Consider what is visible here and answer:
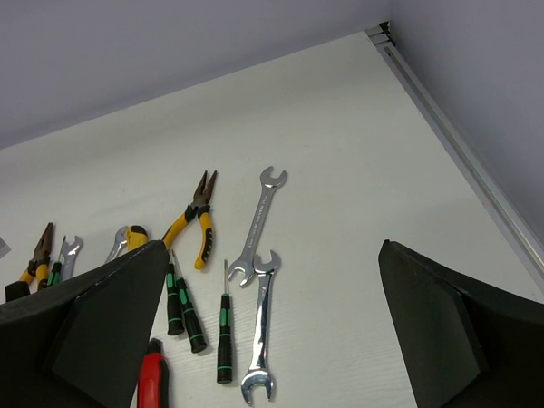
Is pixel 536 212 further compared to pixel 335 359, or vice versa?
pixel 536 212

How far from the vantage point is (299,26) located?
0.657 m

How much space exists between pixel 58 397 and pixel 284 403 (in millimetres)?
325

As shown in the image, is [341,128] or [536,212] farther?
[341,128]

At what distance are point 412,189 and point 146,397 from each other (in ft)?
1.279

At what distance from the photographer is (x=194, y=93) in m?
0.673

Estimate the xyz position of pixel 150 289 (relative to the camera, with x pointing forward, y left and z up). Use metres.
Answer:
(0.131, 0.045, -0.032)

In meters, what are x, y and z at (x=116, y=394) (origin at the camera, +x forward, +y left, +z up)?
(0.104, 0.045, -0.056)

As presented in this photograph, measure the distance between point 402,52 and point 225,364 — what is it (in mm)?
604

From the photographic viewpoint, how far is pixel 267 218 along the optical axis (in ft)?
1.580

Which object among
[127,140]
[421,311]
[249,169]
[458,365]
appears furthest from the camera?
[127,140]

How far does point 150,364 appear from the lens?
1.285 ft

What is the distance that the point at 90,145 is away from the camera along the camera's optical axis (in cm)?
65.7

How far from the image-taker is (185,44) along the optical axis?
0.643 metres

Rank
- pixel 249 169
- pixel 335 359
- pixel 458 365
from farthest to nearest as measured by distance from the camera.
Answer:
pixel 249 169 > pixel 335 359 > pixel 458 365

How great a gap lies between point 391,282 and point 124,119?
2.179 ft

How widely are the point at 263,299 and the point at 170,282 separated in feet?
0.397

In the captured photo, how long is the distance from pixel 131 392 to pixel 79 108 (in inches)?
28.61

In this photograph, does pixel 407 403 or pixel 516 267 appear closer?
pixel 407 403

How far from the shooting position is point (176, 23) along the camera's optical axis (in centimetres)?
60.9

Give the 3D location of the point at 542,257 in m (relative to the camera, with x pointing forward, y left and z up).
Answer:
(0.383, -0.293, -0.058)

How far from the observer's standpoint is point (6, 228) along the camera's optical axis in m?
0.585

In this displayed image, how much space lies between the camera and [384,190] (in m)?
0.463
